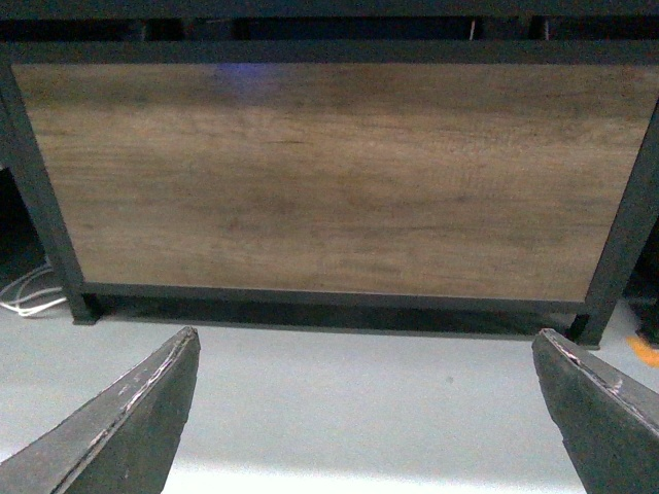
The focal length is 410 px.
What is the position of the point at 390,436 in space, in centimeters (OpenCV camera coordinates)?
(9.9, 29.9, 66.0)

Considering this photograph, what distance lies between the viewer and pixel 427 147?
0.61 m

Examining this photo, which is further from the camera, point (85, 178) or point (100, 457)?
point (85, 178)

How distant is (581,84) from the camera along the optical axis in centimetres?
54.8

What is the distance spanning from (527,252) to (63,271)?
0.85 meters

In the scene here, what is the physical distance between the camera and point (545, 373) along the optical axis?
0.311 ft

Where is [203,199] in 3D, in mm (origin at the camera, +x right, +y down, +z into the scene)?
(-209, -88, 679)

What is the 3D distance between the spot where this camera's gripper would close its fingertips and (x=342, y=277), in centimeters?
64.3

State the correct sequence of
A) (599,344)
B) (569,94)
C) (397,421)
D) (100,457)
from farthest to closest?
1. (599,344)
2. (397,421)
3. (569,94)
4. (100,457)

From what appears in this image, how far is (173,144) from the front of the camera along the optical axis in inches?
24.83

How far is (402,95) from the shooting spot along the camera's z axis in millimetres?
571

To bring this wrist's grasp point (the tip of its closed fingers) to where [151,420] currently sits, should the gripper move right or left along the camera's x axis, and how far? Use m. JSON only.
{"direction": "left", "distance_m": 0.042}

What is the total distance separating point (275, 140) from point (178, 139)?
15.0 cm

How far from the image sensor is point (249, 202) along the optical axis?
2.221ft

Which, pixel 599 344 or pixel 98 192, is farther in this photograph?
pixel 599 344

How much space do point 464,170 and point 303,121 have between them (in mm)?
254

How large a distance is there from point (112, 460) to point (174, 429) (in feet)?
0.07

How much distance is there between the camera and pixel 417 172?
0.63 metres

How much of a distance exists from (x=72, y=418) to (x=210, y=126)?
59.9cm

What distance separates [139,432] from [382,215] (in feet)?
2.03

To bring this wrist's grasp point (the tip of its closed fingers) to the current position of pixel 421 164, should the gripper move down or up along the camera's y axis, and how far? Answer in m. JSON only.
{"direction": "up", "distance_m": 0.156}

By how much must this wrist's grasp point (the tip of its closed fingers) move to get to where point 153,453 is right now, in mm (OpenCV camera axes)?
(-42, 17, -21)

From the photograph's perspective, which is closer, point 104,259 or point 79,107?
point 79,107

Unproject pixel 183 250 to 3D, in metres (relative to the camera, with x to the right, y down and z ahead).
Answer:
(-0.262, -0.003, 0.737)

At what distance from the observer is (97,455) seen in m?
0.06

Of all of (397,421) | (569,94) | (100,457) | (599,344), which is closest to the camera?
(100,457)

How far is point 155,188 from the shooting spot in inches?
26.54
